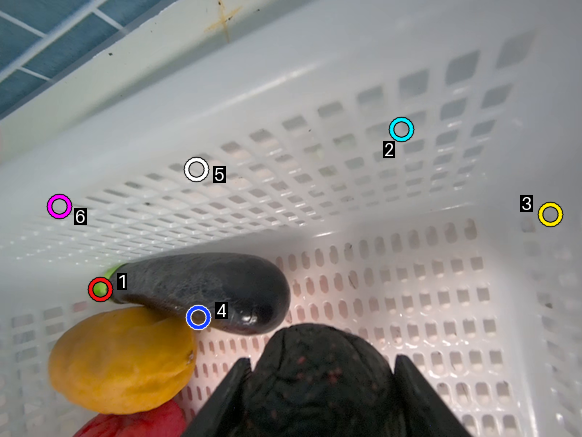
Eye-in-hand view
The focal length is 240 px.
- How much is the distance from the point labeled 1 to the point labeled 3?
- 0.266 m.
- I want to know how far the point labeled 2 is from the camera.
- 0.073 m.
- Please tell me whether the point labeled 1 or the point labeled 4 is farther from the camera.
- The point labeled 1.
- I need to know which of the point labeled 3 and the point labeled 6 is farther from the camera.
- The point labeled 6.
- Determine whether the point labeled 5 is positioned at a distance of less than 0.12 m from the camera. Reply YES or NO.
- YES.
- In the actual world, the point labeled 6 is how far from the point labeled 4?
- 0.074 m.
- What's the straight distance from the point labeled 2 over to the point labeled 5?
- 0.068 m.
